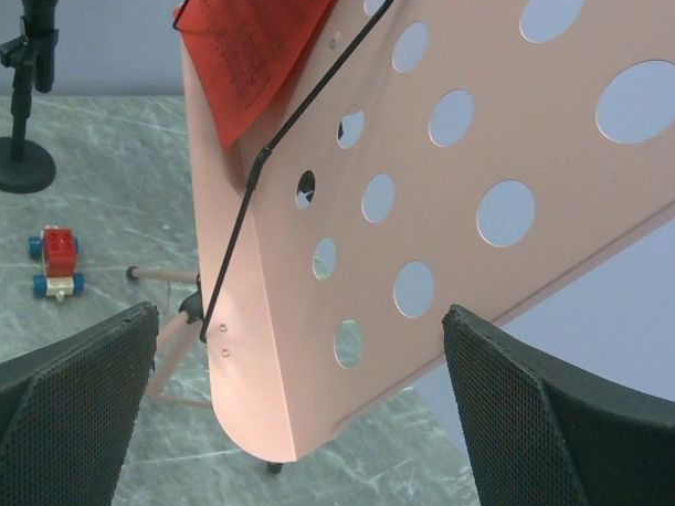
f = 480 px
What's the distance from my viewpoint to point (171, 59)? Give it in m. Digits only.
0.995

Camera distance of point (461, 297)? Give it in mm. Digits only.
157

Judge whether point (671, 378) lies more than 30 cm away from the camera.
yes

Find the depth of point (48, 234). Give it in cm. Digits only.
61.8

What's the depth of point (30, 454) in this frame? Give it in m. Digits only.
0.082

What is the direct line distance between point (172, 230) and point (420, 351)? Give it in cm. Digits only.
71.8

